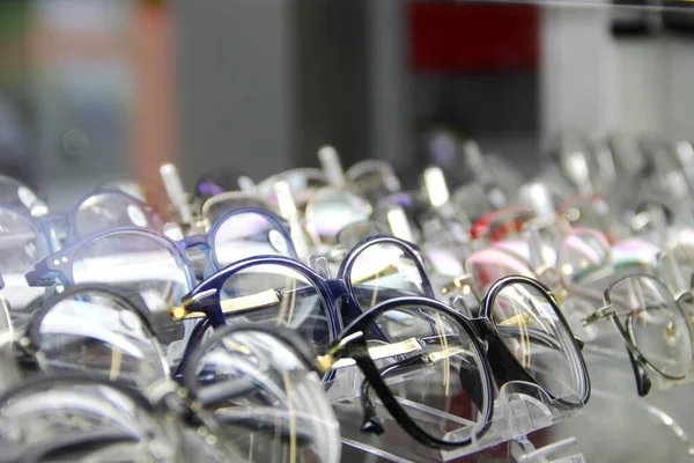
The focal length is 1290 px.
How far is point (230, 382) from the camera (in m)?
0.453
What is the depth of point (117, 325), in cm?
49.4
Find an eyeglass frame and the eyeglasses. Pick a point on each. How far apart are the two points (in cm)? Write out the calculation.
Eyeglass frame: at (176, 247), depth ≈ 57.5 cm
Eyeglasses: at (163, 252), depth ≈ 57.6 cm
Difference across the image ≈ 0.6 cm
Depth difference = 57.6 - 57.5 = 0.1 cm
Total distance = √(difference across the image² + depth difference²) = √(0.6² + 0.1²) = 0.6 cm
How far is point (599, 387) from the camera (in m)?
0.614
